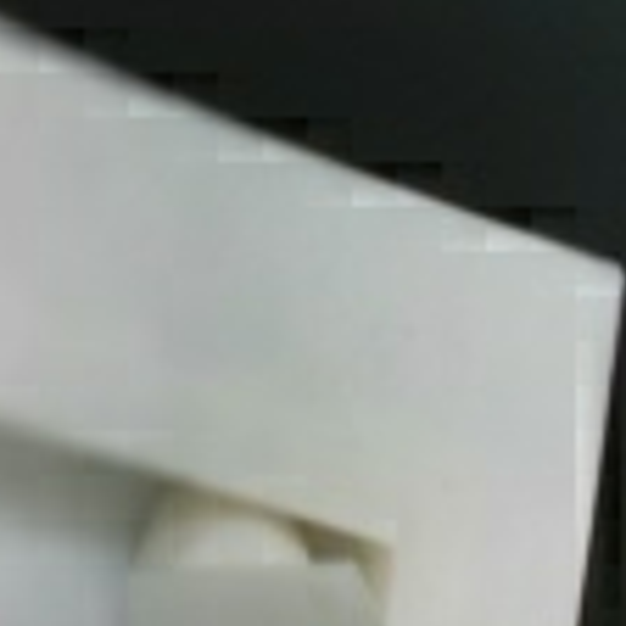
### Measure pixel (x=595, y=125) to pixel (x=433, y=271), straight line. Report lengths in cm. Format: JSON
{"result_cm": 4.3}

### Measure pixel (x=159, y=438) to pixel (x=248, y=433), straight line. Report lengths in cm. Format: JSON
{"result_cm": 1.2}

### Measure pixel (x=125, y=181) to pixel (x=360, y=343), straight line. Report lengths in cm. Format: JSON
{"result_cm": 3.4}

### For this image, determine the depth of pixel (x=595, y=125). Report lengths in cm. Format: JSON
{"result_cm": 15.0}

